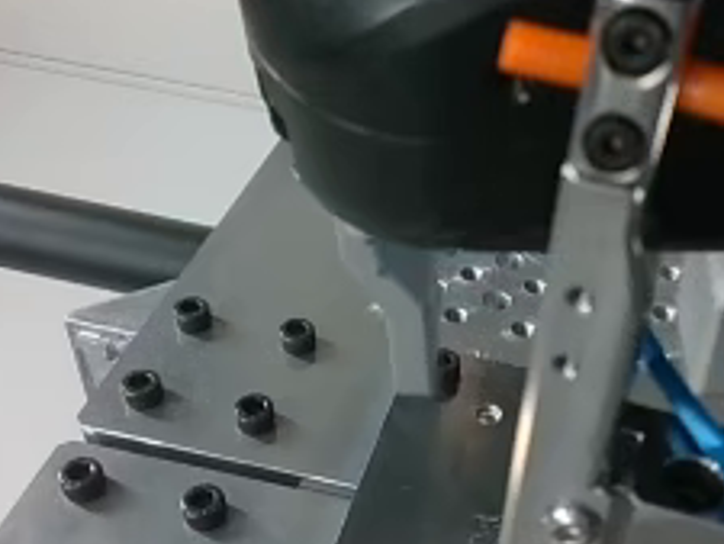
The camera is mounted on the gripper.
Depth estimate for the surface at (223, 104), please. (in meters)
1.67

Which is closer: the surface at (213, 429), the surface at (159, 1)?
surface at (213, 429)

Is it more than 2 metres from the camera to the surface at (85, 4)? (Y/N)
N

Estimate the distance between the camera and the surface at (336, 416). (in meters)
0.26

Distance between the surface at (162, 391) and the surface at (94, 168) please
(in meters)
1.33

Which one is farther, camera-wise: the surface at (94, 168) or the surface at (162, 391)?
surface at (94, 168)

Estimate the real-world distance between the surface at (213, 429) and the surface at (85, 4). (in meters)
1.52

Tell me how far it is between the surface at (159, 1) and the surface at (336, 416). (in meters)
1.45

